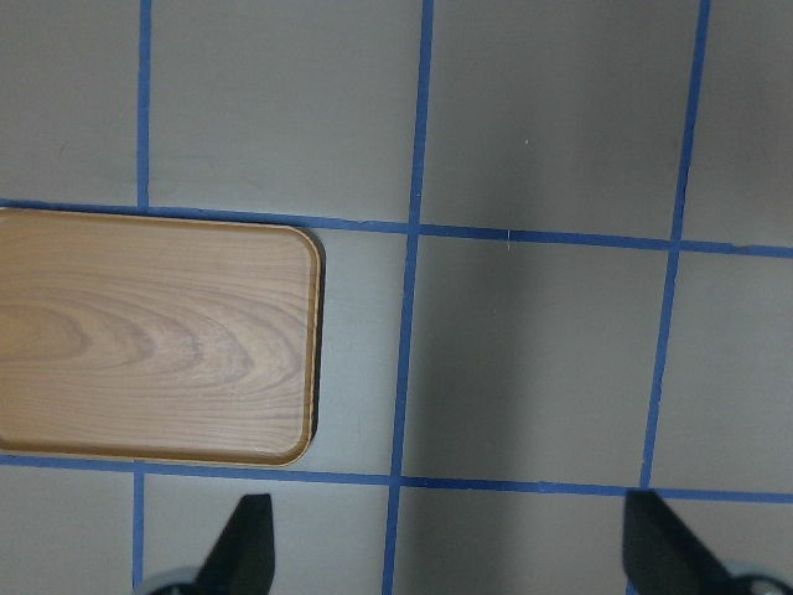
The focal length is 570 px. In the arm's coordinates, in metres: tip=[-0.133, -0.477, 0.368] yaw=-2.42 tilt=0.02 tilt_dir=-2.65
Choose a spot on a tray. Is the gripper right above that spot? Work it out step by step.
Tray: pixel (157, 337)
Going straight down, the gripper lands at: (405, 317)
Offset right in the picture ≈ -0.226 m
Offset up in the picture ≈ -0.014 m
Picture right, in the arm's axes = (cos(yaw), sin(yaw)) = (cos(-2.42), sin(-2.42)) = (-0.751, -0.661)
Picture up, in the arm's axes = (-sin(yaw), cos(yaw)) = (0.661, -0.751)
Move = offset right * picture right + offset up * picture up = -0.226 * (-0.751, -0.661) + (-0.014) * (0.661, -0.751) = (0.160, 0.160) m
Target = tip + move = (-0.133, -0.477) + (0.160, 0.160) = (0.027, -0.317) m
Distance to move = sqrt(0.160^2 + 0.160^2) = 0.226 m
Lined up (within 0.02 m)? 0.226 >= 0.02, so no
